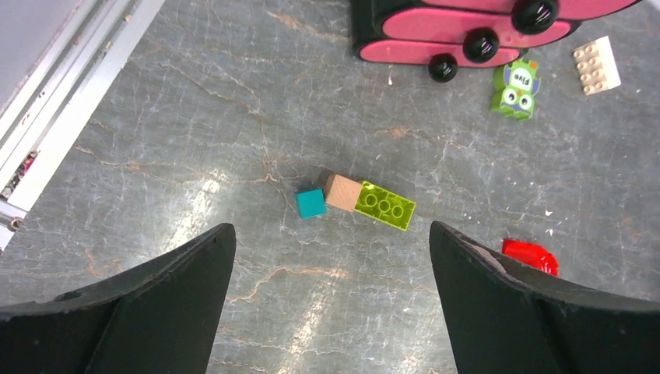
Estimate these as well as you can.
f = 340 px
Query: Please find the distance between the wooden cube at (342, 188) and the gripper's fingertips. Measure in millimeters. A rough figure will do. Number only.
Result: 182
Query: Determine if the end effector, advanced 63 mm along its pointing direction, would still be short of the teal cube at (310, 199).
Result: Yes.
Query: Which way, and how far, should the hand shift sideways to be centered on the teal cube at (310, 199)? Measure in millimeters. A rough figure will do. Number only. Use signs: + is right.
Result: -22
